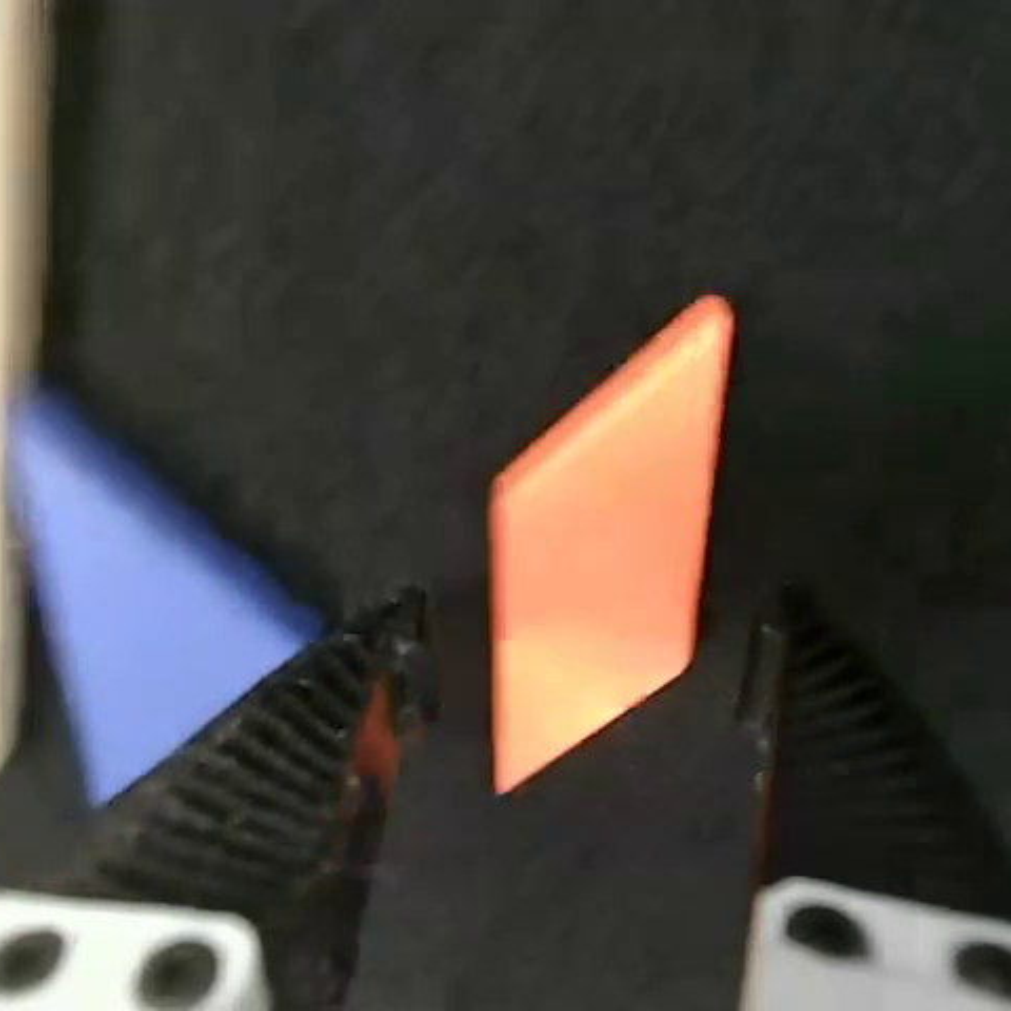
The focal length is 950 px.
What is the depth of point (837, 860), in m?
0.083
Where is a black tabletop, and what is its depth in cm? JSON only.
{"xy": [891, 190], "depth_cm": 10.3}
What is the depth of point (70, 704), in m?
0.145
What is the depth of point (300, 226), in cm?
10.9
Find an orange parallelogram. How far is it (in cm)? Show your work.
Pixel: (607, 529)
Edge pixels: (490, 529), (707, 557)
Size in the image = sqrt((707 - 490)^2 + (557 - 529)^2) = 219 px
Actual size: about 2.8 cm
Depth = focal length * actual size / size in the image = 950 * 2.8 / 219 = 12.1 cm
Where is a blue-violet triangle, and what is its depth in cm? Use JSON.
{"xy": [135, 592], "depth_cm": 12.5}
